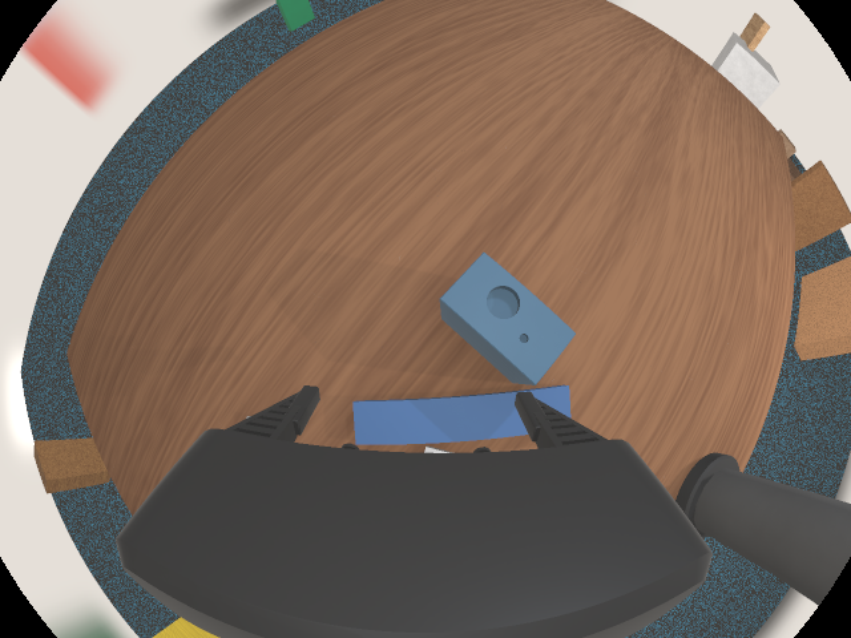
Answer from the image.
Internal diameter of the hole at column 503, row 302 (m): 0.019 m
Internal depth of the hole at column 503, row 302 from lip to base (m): 0.006 m
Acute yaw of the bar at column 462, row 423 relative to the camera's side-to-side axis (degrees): 4 deg
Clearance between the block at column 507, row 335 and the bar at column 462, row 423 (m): 0.006 m
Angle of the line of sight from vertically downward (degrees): 11 deg
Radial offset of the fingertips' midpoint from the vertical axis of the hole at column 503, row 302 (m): 0.066 m
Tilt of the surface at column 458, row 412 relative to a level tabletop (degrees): 0 deg
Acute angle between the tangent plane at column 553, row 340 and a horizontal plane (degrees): 0 deg
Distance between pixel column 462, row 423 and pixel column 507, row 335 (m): 0.076 m
